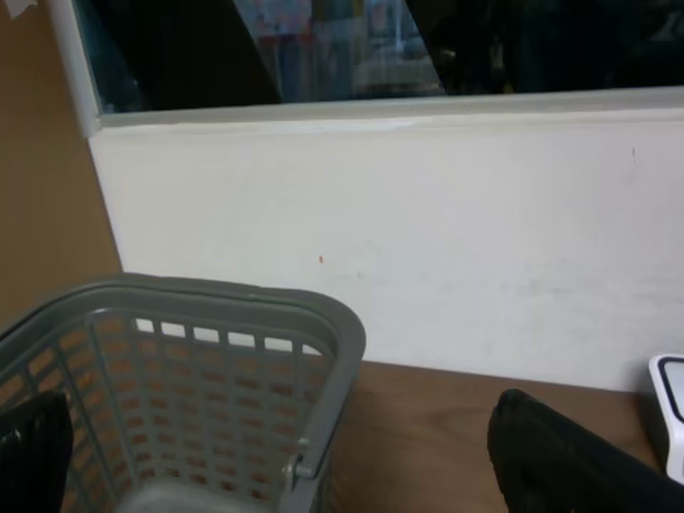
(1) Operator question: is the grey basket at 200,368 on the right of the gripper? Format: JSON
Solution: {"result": false}
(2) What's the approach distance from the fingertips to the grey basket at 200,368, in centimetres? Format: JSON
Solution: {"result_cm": 27.7}
